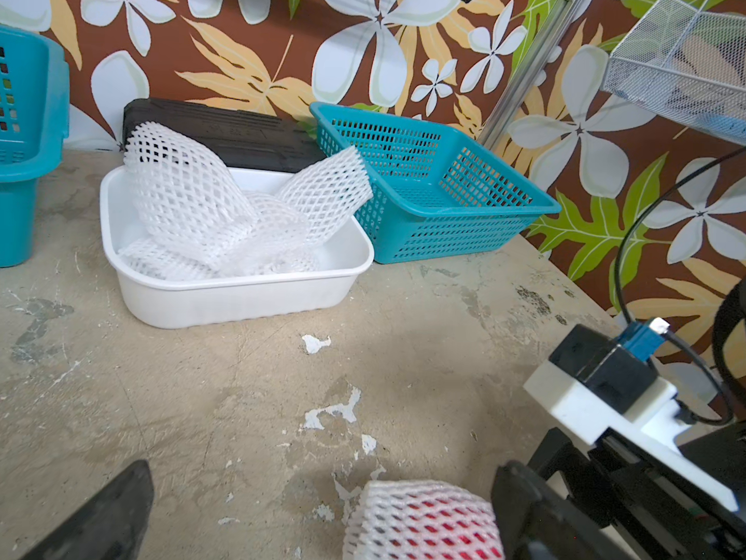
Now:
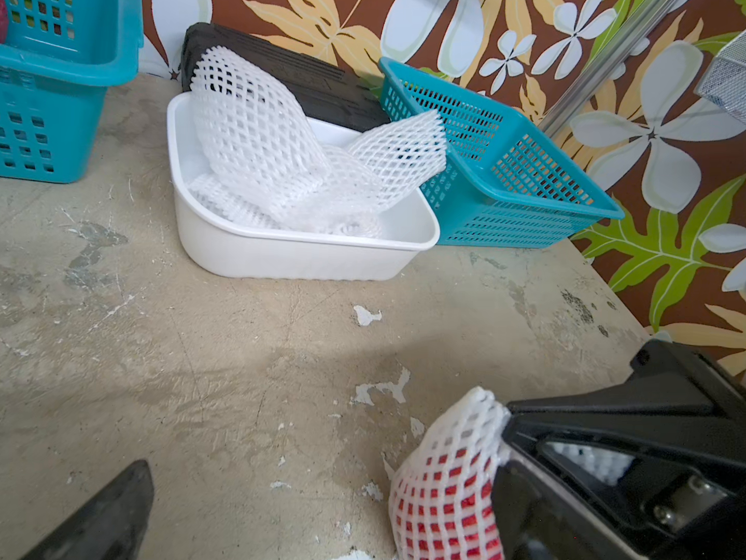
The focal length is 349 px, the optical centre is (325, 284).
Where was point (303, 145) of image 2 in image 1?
[227, 199]
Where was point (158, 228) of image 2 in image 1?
[104, 293]
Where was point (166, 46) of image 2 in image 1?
[110, 124]
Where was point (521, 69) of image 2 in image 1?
[450, 90]
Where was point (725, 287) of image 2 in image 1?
[670, 259]
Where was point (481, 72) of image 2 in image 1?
[413, 99]
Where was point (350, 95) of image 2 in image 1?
[286, 140]
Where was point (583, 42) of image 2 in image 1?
[503, 58]
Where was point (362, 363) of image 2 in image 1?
[311, 389]
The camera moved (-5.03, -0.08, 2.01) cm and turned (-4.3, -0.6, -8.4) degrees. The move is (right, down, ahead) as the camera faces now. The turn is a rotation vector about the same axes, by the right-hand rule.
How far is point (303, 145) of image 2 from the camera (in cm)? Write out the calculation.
In image 1: (227, 199)
Lens distortion: small, but non-square pixels can throw off triangulation
Depth ≈ 26.3 cm
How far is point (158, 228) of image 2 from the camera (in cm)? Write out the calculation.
In image 1: (104, 293)
Lens distortion: small
Corrected for the turn = (104, 293) rotated by (4.3, 0.6, 8.4) degrees = (111, 235)
Parallax in x = 111 - 158 = -47 px
Pixels from centre = 111 - 325 = -214 px
Depth = (focal length × move right - pixels from centre × move ahead) / parallax = (349 × (-5.03) - (-214) × 2.01) / (-47) = (-1755.47 - (-430.14)) / (-47) = -1325.33 / (-47) = 28.2 cm
